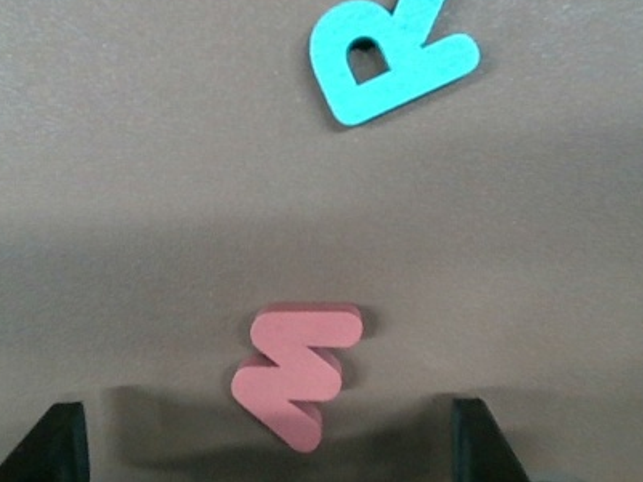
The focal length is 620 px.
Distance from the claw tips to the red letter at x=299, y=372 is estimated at 2.6 cm.
